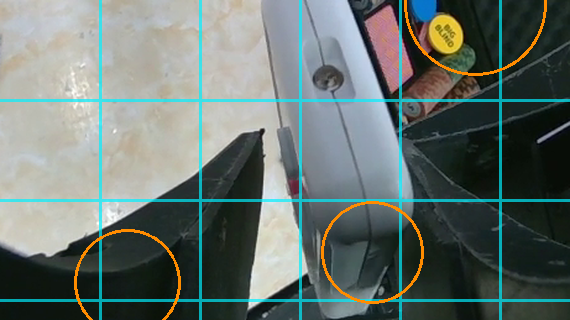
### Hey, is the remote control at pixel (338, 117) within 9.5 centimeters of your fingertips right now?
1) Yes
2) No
1) Yes

